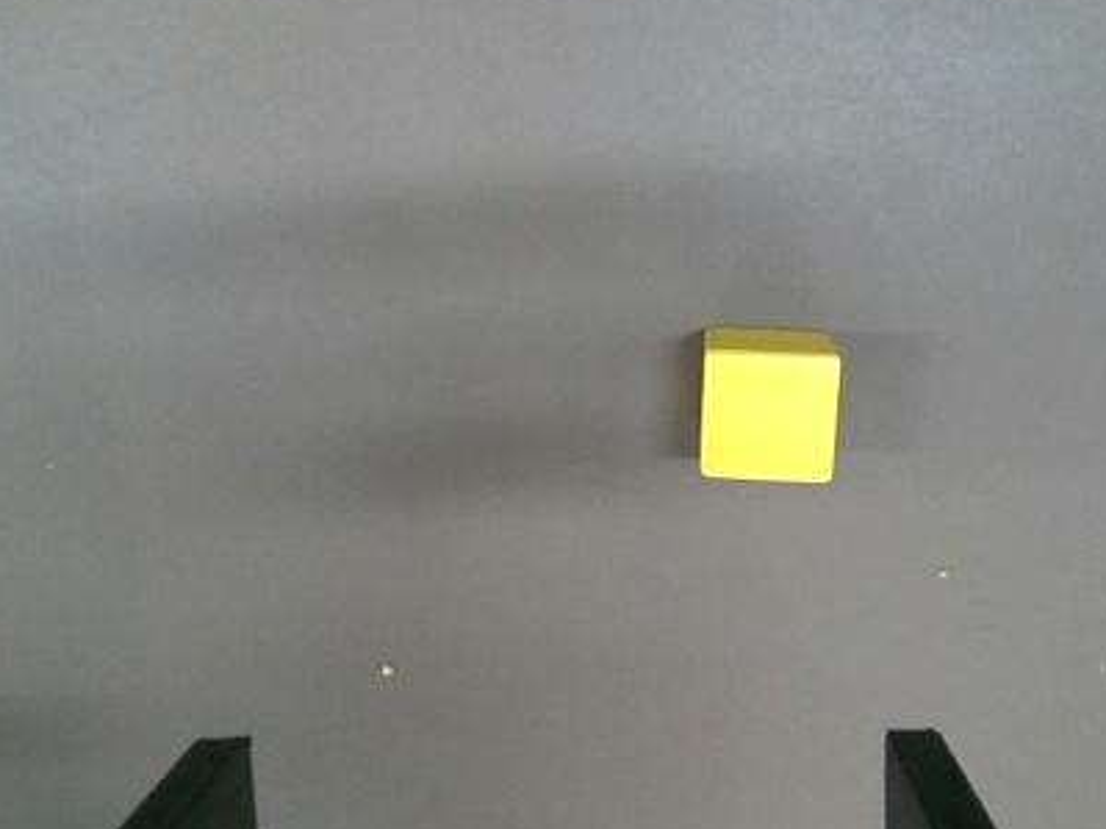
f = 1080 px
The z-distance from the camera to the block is 40 cm.
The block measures 5 cm across.
